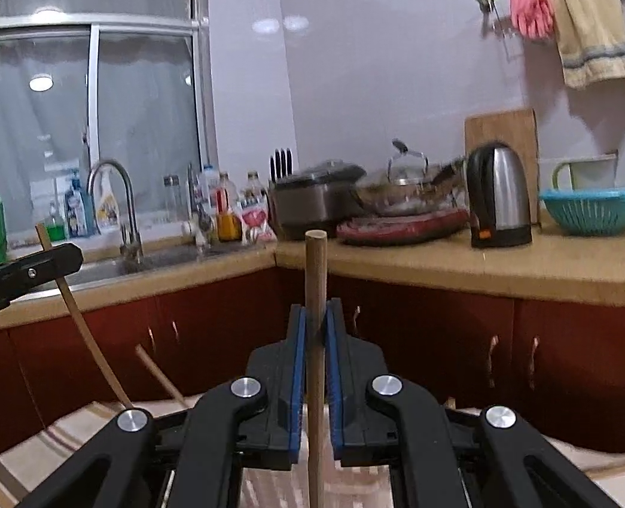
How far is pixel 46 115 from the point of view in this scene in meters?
1.218

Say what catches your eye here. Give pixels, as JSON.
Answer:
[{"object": "lighter wooden chopstick", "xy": [316, 383]}]

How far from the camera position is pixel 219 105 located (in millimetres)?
1547

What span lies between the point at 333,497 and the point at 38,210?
61.15 inches

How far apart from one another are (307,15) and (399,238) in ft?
4.443

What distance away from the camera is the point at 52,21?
1.058 m

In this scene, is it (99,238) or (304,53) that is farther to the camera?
(304,53)

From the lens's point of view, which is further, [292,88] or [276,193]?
[292,88]

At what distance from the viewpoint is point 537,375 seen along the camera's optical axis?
537mm

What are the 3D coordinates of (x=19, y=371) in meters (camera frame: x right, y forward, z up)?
(-0.702, 0.641, -0.303)

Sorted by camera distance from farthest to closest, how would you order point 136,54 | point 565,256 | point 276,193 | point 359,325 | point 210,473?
point 136,54, point 276,193, point 359,325, point 565,256, point 210,473

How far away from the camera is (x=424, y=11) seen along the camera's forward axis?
109.5 cm

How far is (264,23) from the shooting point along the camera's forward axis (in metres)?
1.650

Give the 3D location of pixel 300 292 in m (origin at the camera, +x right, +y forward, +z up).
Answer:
(-0.034, 1.040, -0.110)

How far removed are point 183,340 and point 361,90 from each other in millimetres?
1186

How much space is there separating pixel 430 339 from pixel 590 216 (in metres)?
0.459

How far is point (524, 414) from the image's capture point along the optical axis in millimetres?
559

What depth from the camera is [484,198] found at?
2.325 feet
